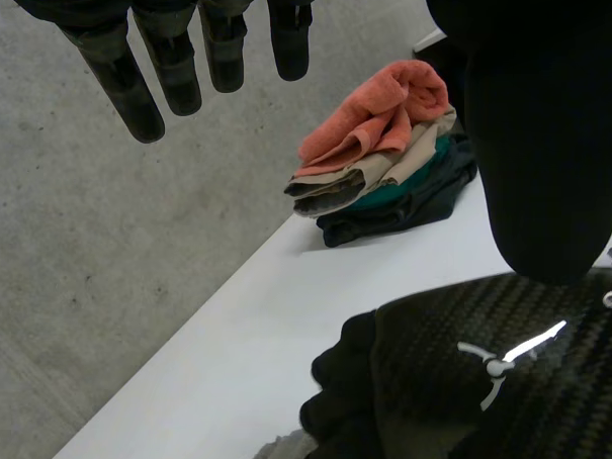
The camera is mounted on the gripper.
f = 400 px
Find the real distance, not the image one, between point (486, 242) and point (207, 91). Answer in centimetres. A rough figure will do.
64cm.
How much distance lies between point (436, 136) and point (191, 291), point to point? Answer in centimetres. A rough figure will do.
50cm.
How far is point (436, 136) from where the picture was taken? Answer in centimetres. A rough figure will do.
59cm.
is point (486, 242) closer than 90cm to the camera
Yes.
